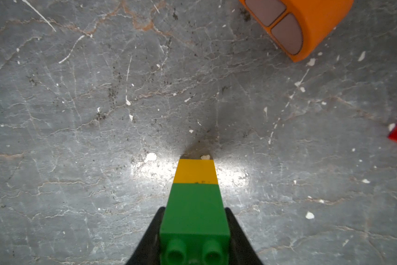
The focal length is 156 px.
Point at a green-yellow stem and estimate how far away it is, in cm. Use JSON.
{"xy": [196, 179], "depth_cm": 11.1}
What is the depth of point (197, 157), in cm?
14.4
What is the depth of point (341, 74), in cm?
12.4
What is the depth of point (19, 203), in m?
0.17
